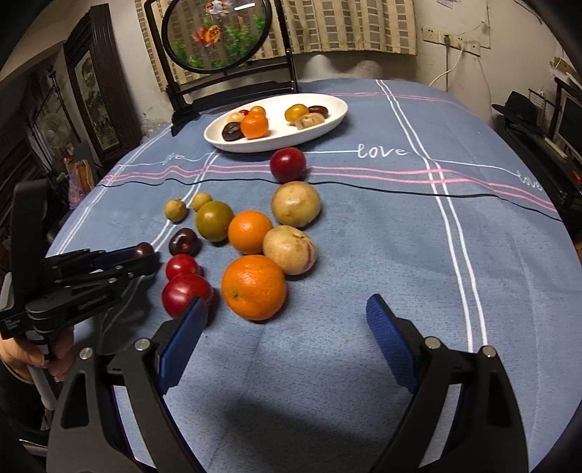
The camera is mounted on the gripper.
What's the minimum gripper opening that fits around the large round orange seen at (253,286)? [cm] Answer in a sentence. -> It measures about 4.3 centimetres.
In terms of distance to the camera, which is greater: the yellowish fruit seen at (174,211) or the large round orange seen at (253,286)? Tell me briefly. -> The yellowish fruit, by depth.
